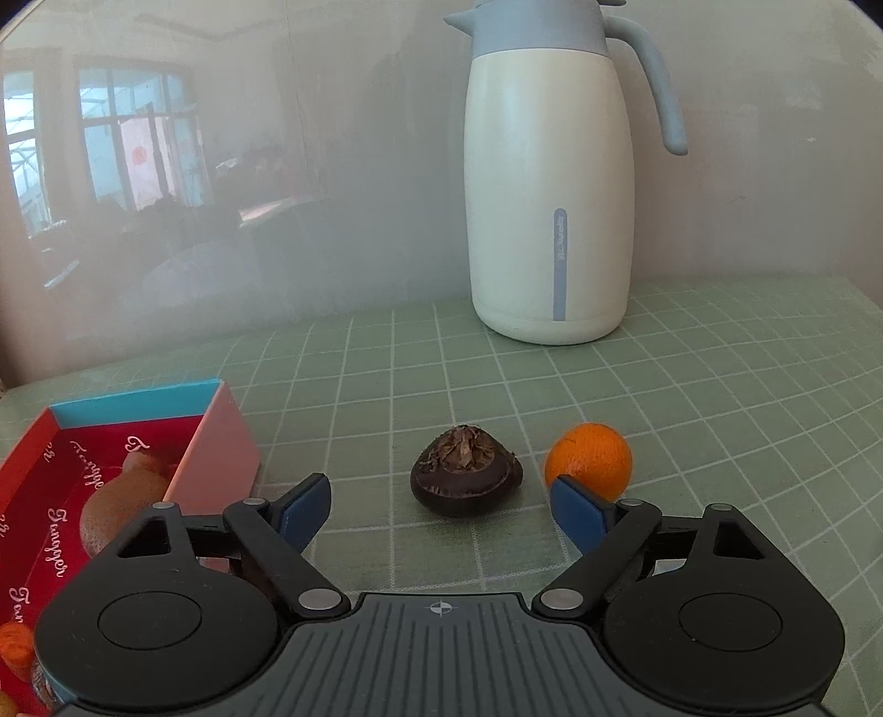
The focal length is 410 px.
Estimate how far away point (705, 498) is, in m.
0.165
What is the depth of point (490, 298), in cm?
29.3
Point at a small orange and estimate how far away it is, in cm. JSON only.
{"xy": [593, 454], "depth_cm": 15.5}
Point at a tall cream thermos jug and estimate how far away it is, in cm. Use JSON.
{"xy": [547, 138], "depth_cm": 21.3}
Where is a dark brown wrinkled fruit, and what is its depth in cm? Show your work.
Pixel: (464, 471)
Edge pixels: (426, 507), (499, 443)
Size in the image = √((499 − 426)² + (507 − 443)²) = 97 px
True size ≈ 4.3 cm
Depth = focal length × true size ÷ size in the image = 410 × 4.3 ÷ 97 = 18.2 cm
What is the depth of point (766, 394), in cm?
21.7
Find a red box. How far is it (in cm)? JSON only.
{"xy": [93, 451], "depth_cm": 20.7}
